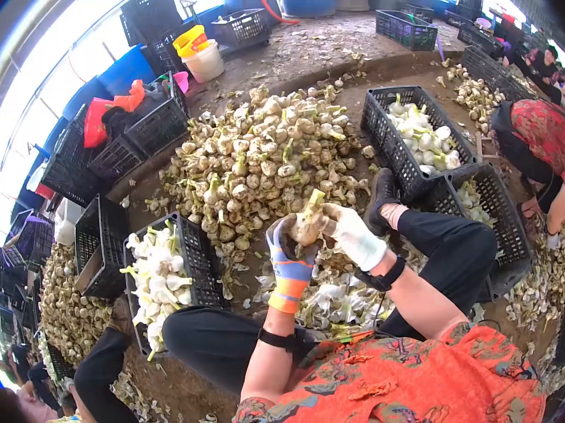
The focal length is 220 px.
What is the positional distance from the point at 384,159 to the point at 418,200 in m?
0.214

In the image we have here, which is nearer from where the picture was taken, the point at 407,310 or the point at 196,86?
the point at 407,310

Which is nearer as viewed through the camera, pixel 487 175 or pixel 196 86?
pixel 487 175

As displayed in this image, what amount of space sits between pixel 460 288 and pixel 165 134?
1.217 metres

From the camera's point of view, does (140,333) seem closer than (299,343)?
No

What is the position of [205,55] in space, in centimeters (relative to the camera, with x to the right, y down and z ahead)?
(-45.3, -90.4, 96.1)

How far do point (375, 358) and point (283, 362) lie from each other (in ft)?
0.527

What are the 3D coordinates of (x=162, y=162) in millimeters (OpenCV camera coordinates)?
(-610, -255, 968)

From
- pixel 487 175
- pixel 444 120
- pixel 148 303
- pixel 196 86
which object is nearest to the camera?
pixel 148 303

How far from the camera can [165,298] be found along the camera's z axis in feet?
1.651

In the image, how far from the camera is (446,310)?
260 millimetres

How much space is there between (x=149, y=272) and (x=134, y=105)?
2.517 ft

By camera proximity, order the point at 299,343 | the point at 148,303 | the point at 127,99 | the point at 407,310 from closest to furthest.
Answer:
1. the point at 407,310
2. the point at 299,343
3. the point at 148,303
4. the point at 127,99

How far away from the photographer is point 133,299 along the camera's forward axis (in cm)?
56.3

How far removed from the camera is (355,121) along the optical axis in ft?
3.051

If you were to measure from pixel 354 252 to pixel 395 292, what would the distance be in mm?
104

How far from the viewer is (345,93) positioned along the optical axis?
39.87 inches

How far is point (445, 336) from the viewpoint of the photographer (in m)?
0.221

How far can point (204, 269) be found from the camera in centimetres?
66.5

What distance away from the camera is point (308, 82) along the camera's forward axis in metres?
1.007

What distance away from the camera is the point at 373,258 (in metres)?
0.322

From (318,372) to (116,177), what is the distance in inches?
48.13

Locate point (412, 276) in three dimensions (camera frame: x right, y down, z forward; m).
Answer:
(0.210, 0.105, 0.297)
